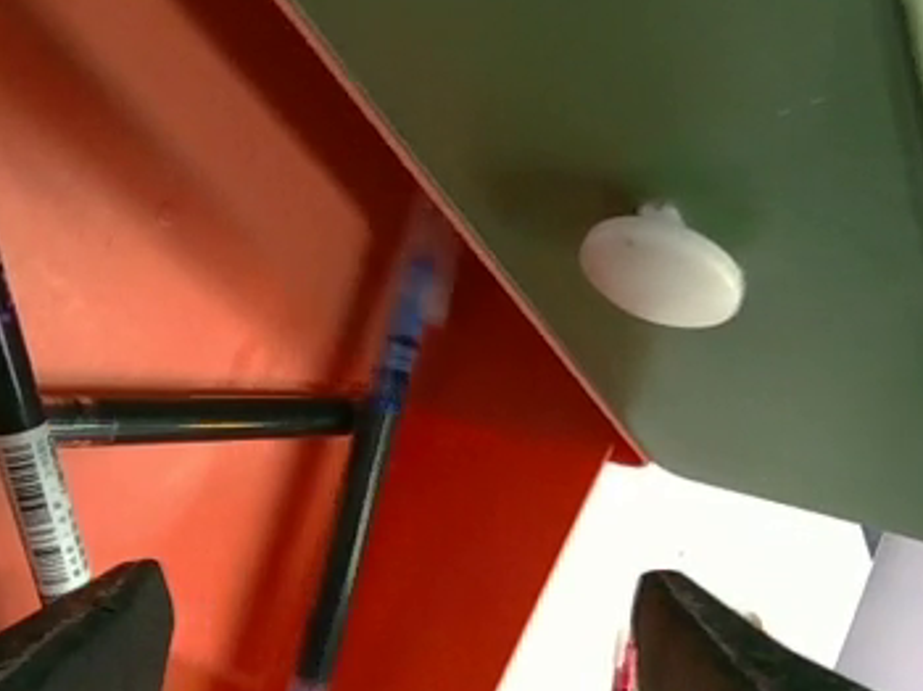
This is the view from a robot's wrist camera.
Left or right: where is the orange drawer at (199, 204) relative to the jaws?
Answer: left
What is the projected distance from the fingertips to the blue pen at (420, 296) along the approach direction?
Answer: Approx. 11.4 cm.
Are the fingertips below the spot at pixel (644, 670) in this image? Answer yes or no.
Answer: No.
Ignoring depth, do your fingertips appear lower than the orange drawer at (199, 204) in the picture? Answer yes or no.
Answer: Yes.
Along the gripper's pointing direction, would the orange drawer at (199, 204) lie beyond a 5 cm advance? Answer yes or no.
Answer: Yes.
